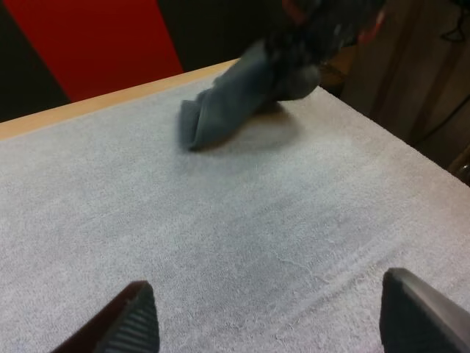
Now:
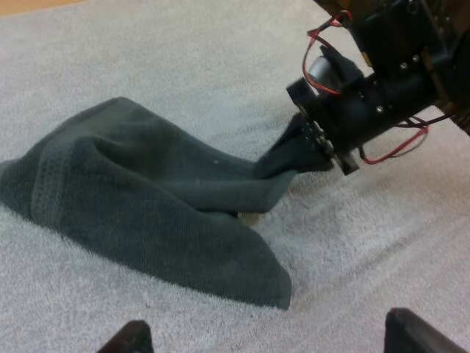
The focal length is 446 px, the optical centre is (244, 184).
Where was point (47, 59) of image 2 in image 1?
[81, 198]
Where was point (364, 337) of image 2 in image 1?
out of view
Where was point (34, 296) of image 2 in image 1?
out of view
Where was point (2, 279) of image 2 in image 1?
out of view
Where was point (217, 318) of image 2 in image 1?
out of view
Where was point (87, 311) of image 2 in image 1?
out of view
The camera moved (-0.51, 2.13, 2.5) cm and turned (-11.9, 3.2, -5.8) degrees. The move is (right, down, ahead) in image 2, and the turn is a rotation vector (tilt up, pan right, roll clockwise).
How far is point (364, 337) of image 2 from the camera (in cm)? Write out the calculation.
Match in image 1: out of view, so can't triangulate
Depth ≈ 39.2 cm
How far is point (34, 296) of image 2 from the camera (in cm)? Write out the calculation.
Match in image 1: out of view, so can't triangulate
Depth ≈ 34.1 cm
